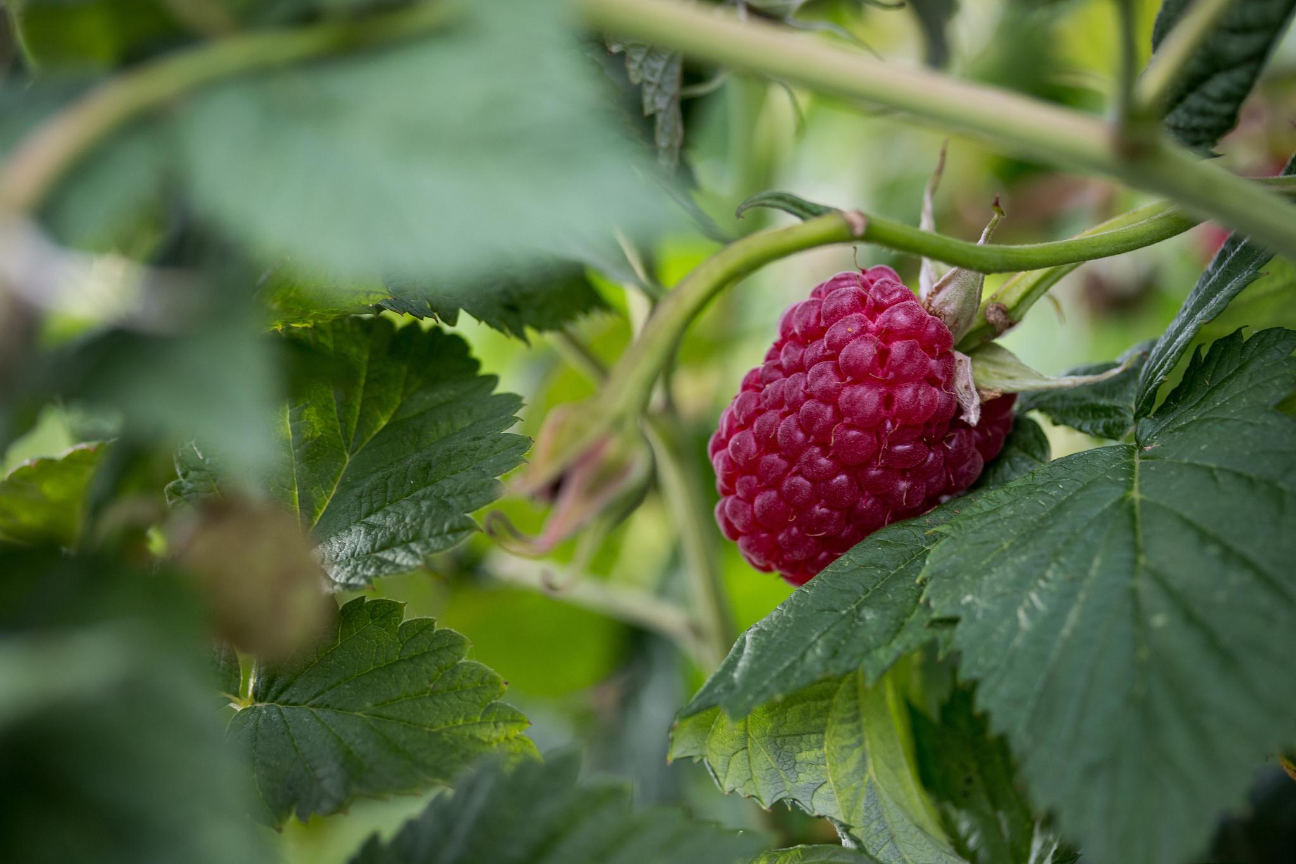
The surface at (413,383) appears at a camera distance of 0.104 m.
The green stem located at (693,537) sits 0.138 m from the camera.
Comparing how far the surface at (840,521) and the surface at (402,75) are from the camera, the farther is the surface at (840,521).
Judging by eye, the ripe red raspberry located at (847,428) is 0.097 m from the camera.
